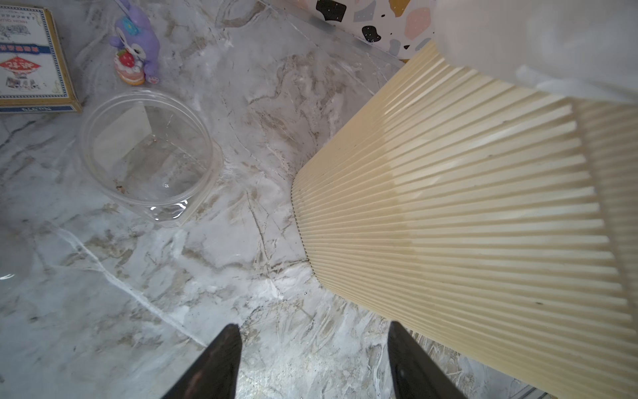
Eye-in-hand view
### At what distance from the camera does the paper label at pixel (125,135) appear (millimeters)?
About 246 millimeters.

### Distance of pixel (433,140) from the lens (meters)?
About 0.120 meters.

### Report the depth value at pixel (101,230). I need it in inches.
About 8.9 inches.

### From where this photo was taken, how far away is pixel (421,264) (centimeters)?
About 14.8 centimeters.

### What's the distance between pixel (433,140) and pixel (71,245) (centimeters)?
About 31.9 centimeters.

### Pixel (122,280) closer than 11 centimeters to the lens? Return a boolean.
False

